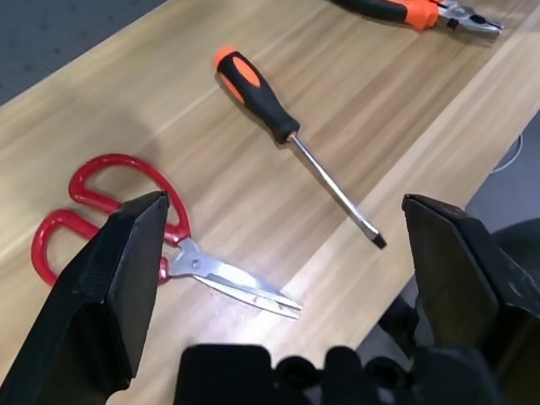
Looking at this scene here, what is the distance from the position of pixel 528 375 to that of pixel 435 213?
41 millimetres

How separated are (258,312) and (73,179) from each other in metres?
0.145

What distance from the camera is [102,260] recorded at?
8.9 centimetres

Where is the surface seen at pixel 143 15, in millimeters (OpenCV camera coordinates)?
(-106, -156, 341)

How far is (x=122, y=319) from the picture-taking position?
0.087 metres

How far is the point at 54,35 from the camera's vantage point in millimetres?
290

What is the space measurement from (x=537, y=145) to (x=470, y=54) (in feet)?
2.798

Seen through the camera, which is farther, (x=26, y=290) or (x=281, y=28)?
(x=281, y=28)

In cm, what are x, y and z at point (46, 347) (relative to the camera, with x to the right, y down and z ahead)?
(-3.7, 2.4, 7.0)

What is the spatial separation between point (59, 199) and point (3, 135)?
0.224 ft

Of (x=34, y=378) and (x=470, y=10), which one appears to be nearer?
(x=34, y=378)

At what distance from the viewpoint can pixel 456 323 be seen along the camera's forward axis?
0.093 meters

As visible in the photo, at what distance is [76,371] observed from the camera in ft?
0.249

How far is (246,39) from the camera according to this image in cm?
33.8

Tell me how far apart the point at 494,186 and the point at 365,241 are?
0.857 metres

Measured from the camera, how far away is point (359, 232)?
0.887 feet

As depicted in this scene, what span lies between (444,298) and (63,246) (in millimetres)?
228

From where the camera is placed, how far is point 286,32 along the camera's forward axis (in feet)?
1.127

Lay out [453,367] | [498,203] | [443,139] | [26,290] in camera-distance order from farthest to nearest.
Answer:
1. [498,203]
2. [443,139]
3. [26,290]
4. [453,367]

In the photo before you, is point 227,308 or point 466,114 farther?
point 466,114

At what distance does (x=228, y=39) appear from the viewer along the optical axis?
0.337 m

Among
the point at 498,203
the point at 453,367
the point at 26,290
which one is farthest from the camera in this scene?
the point at 498,203

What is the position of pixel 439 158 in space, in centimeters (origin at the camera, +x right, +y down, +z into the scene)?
(11.9, -3.1, 29.8)
